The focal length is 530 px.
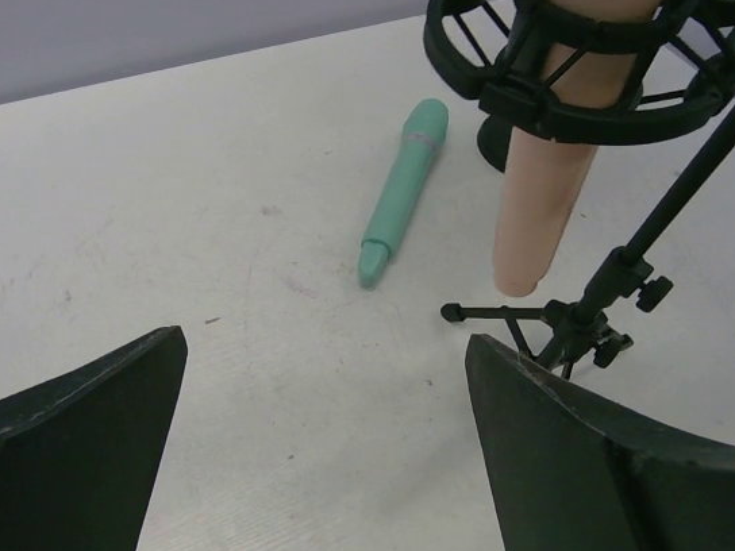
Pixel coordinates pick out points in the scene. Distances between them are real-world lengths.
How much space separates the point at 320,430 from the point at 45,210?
333mm

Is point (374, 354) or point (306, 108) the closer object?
point (374, 354)

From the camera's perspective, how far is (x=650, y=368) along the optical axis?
0.46 metres

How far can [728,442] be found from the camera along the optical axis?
0.42m

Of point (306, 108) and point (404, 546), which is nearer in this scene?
point (404, 546)

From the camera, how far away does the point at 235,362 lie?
1.368 feet

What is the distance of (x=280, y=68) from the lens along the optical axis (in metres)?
0.64

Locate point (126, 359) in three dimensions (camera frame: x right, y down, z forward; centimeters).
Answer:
(-5.2, 1.8, 11.2)

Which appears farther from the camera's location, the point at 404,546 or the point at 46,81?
the point at 46,81

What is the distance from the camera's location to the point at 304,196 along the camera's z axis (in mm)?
527

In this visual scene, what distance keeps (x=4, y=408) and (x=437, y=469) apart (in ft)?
1.13

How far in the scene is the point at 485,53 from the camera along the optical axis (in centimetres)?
70.6

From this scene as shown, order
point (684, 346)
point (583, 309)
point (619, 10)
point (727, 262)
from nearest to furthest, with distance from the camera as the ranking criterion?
point (619, 10), point (583, 309), point (684, 346), point (727, 262)

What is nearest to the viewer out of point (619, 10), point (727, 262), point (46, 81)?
point (619, 10)

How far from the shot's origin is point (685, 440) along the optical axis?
79 mm

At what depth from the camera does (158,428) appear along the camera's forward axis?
0.420 feet

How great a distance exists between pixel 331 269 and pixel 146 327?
0.17 meters

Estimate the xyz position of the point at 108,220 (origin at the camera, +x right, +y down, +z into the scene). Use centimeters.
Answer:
(-24.2, -5.1, 48.3)

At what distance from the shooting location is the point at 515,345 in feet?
1.50

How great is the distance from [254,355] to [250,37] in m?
0.44

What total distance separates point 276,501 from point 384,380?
12.2cm

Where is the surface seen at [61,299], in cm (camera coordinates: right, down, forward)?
(-25.7, 2.0, 43.1)

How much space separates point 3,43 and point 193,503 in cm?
50.0
